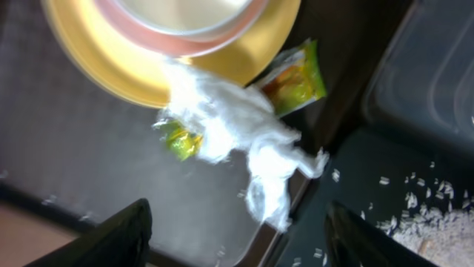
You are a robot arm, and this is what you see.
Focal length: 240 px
A vertical line starts at the photo's centre and slides sideways. To reach a side edge without ever crossing the plate near (119, 64), which way should it slide, left or right? -> right
If this image were projected onto a see-through screen, is the plate near (119, 64) on the left or right for viewers on the projector's side? -> left
